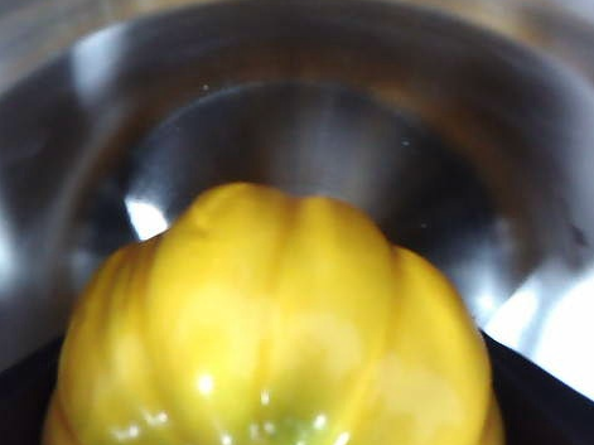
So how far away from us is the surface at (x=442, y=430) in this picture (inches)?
3.0 in
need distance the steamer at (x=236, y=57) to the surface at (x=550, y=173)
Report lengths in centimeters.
6.9 cm
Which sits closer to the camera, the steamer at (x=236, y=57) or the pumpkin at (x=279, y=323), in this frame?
The pumpkin
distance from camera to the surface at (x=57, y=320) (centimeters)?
13.9 cm
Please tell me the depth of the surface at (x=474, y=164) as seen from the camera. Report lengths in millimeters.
127 mm
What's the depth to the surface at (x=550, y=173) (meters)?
0.120 m
